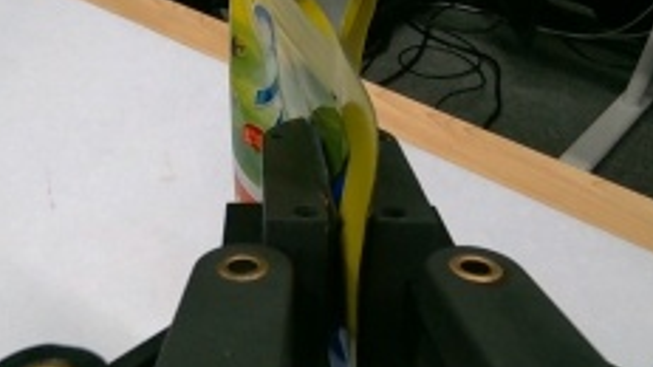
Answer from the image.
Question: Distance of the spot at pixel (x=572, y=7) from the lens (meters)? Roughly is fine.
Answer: 1.93 meters

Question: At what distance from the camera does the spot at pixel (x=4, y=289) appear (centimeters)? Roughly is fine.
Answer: 31 centimeters

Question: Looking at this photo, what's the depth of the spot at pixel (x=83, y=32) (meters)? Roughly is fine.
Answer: 0.51 meters

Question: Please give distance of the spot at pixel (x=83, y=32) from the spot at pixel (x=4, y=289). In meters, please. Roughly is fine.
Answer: 0.28 meters

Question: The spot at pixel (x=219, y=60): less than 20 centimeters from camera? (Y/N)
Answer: N

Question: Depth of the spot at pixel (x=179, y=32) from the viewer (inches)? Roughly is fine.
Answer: 21 inches

